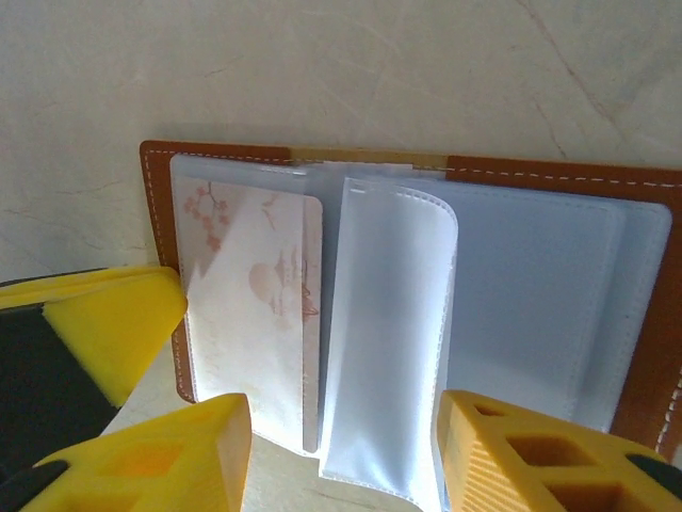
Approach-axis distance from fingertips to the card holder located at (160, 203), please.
7.4 cm
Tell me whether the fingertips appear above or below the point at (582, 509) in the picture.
above
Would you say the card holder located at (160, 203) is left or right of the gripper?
left
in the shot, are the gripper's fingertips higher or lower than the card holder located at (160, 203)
lower
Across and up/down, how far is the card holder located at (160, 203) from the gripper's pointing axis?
6.5 cm left and 2.4 cm up
